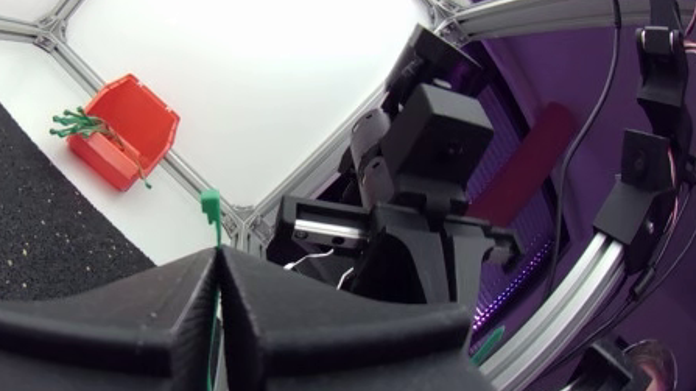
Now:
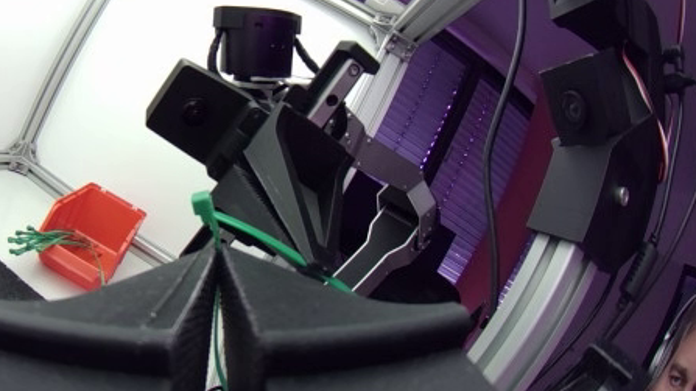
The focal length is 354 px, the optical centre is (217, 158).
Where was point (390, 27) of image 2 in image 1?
[451, 14]
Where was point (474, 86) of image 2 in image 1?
[480, 88]
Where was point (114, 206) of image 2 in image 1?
[149, 103]
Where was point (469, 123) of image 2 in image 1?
hidden
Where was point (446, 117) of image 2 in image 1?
hidden
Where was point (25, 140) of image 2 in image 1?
[58, 17]
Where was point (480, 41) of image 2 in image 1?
[499, 51]
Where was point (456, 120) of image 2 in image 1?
hidden
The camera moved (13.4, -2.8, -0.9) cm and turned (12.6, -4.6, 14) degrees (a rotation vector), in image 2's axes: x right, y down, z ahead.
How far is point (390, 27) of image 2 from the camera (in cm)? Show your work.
Match in image 1: (451, 14)
Lens distortion: too large to triangulate
Depth ~ 69.6 cm
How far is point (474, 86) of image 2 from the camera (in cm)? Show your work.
Match in image 1: (480, 88)
Lens distortion: too large to triangulate
Depth ~ 212.8 cm
